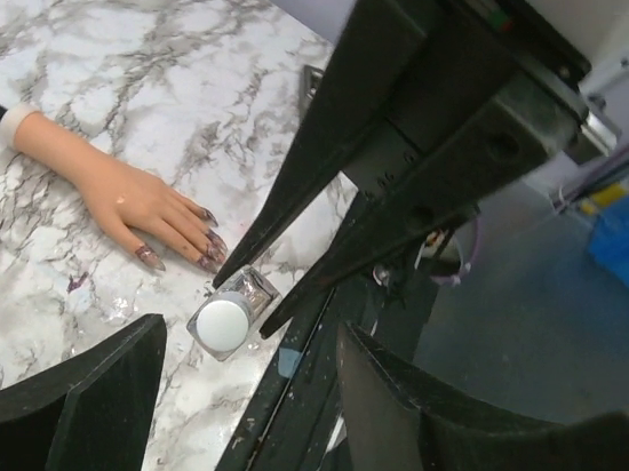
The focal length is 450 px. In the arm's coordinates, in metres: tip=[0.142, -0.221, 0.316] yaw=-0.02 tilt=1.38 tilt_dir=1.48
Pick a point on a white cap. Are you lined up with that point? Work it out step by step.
White cap: pixel (223, 325)
Spot straight below the gripper: (154, 447)
Gap right in the image ≈ -0.011 m, ignoring height (the point only appears right of the landing spot because of the viewpoint)
Gap up in the image ≈ -0.003 m
Image right, in the arm's axes = (cos(yaw), sin(yaw)) = (cos(-0.02), sin(-0.02)) = (1.000, -0.020)
Image up, in the arm's axes = (-sin(yaw), cos(yaw)) = (0.020, 1.000)
Move = gap right × image right + gap up × image up = -0.011 × (1.000, -0.020) + (-0.003) × (0.020, 1.000) = (-0.011, -0.003) m
New position = tip + move = (0.142, -0.221) + (-0.011, -0.003) = (0.131, -0.224) m
Distance to move = √((-0.011)² + (-0.003)²) = 0.011 m
Lined up (within 0.02 m)? 0.011 < 0.02, so yes
